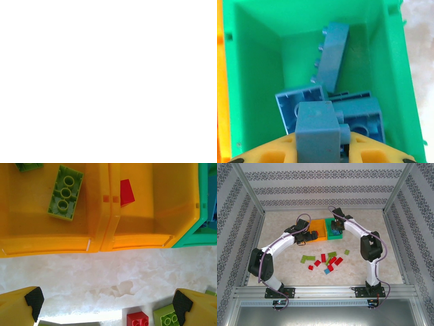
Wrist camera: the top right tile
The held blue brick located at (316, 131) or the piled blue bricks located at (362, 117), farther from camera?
The piled blue bricks.

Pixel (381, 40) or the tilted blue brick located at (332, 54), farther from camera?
The tilted blue brick located at (332, 54).

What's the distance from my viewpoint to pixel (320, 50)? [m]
0.161 m.

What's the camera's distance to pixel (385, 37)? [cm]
10.9 cm.

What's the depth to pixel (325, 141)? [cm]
6.9 cm.

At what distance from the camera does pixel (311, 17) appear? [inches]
6.3 in.

